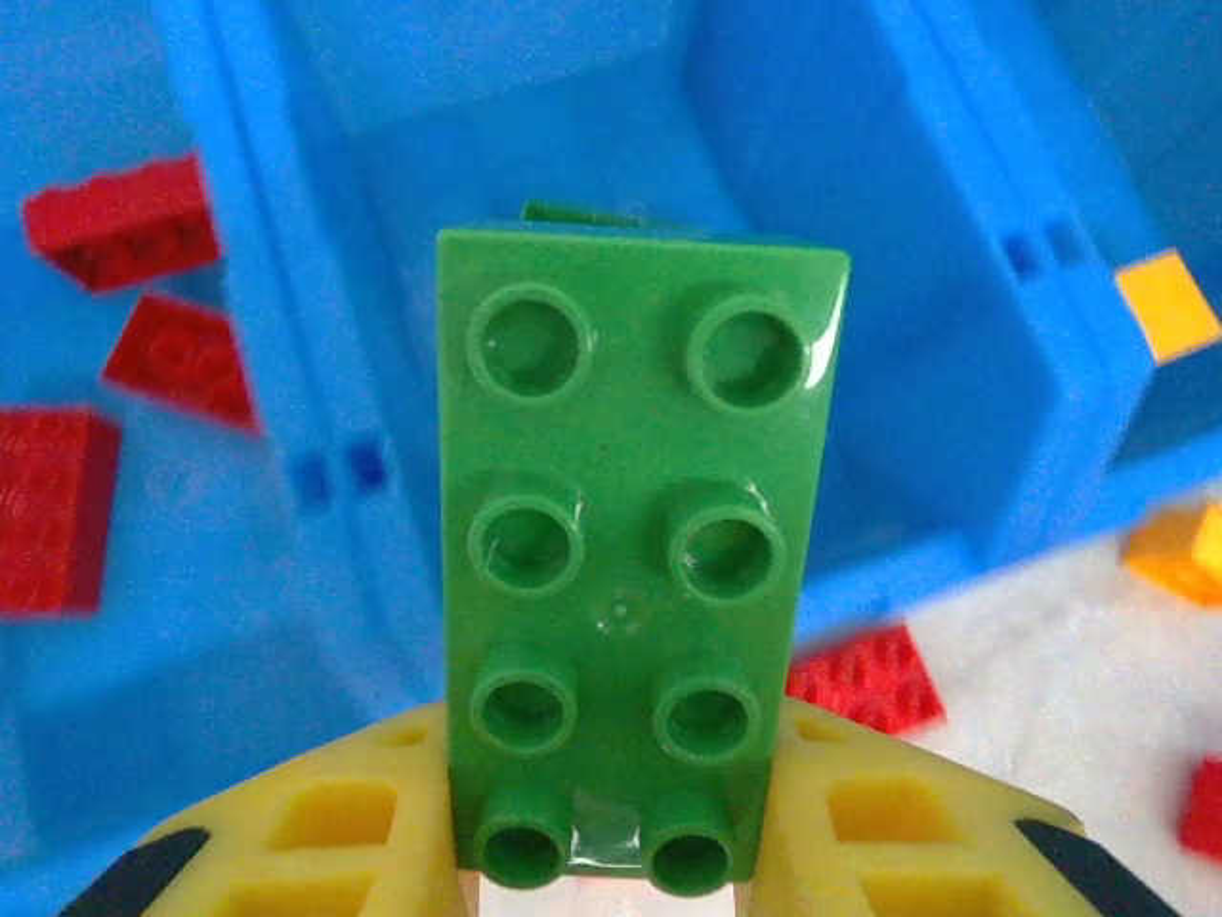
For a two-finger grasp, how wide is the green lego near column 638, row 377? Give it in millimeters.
It measures about 32 mm.

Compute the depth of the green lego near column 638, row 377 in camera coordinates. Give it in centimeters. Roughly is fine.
Depth: 6 cm.

